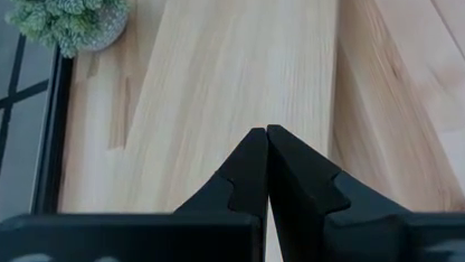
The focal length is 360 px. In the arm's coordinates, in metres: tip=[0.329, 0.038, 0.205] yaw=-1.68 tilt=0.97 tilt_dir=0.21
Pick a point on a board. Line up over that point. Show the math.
Board: pixel (249, 41)
Going straight down, the gripper lands at: (363, 237)
Offset right in the picture ≈ -0.065 m
Offset up in the picture ≈ 0.169 m
Picture right, in the arm's axes = (cos(yaw), sin(yaw)) = (cos(-1.68), sin(-1.68)) = (-0.109, -0.994)
Picture up, in the arm's axes = (-sin(yaw), cos(yaw)) = (0.994, -0.109)
Move = offset right × picture right + offset up × picture up = -0.065 × (-0.109, -0.994) + 0.169 × (0.994, -0.109) = (0.175, 0.046) m
Goal = tip + move = (0.329, 0.038) + (0.175, 0.046) = (0.504, 0.084) m
Length of the move = √(0.175² + 0.046²) = 0.181 m
Lined up before the move (within 0.02 m)? 0.181 ≥ 0.02, so no
